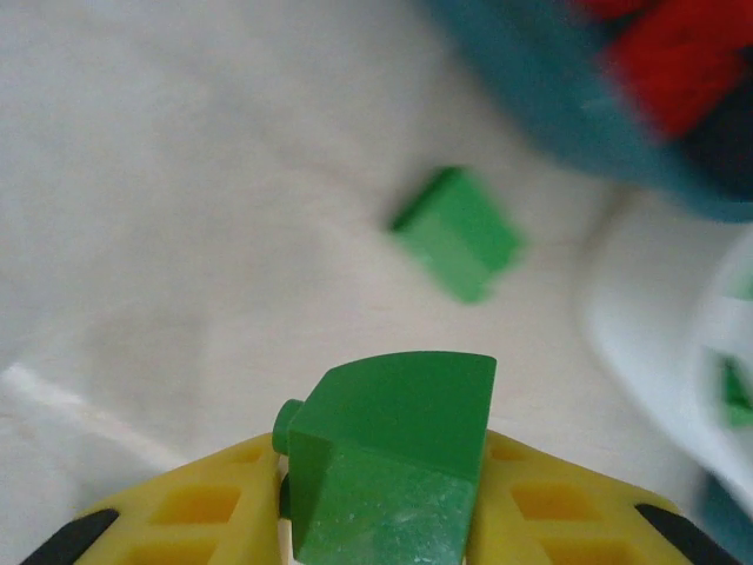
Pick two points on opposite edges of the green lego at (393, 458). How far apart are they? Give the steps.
Physical span ≈ 3.0 cm
Opposite edges: (288, 458), (481, 458)
Span in the image = 481 − 288 = 193 px
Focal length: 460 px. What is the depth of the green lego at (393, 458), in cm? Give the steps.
Depth = focal length × physical span ÷ span in the image = 460 × 3.0 ÷ 193 = 7.2 cm
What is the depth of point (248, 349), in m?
0.16
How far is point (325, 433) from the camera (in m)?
0.07
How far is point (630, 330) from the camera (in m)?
0.17
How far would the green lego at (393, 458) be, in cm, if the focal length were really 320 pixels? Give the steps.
Depth = focal length × physical span ÷ span in the image = 320 × 3.0 ÷ 193 = 5.0 cm
